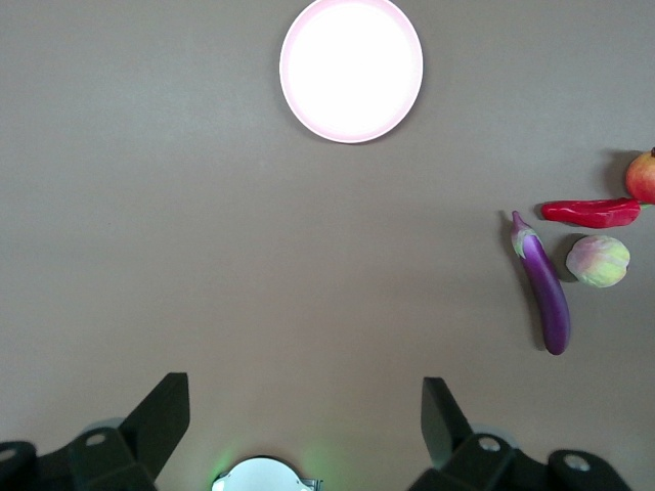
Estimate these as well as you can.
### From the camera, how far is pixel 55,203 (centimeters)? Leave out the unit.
63.1

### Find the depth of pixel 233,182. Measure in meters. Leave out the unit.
0.615

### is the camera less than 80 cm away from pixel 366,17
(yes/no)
yes

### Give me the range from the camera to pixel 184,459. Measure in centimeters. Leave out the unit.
73.4

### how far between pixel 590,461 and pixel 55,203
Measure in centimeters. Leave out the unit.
74.6

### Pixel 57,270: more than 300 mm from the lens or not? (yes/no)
yes

